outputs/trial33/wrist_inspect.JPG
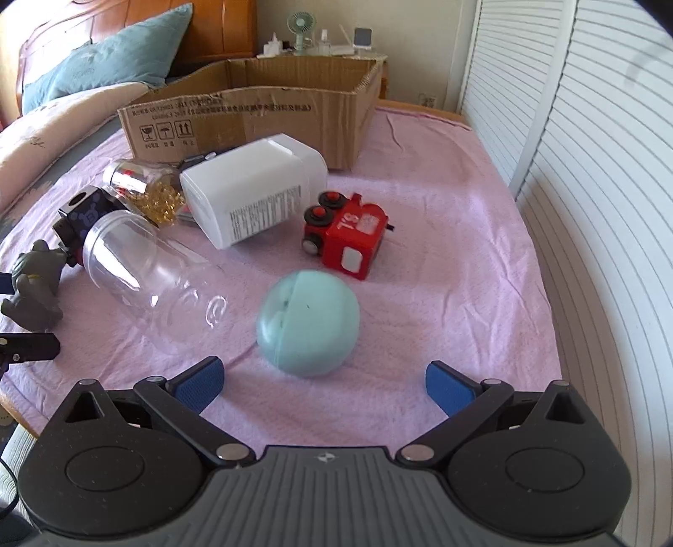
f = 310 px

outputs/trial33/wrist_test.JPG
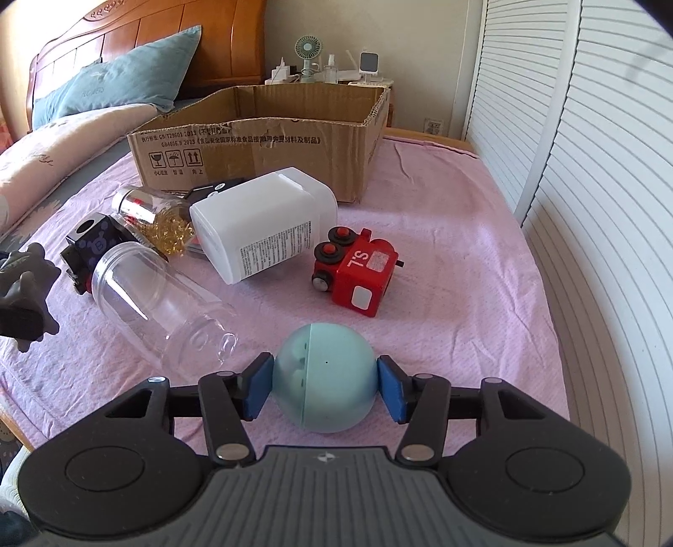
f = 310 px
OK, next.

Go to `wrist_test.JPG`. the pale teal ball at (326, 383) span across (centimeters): 4.4
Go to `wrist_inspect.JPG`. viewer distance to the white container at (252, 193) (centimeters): 17.3
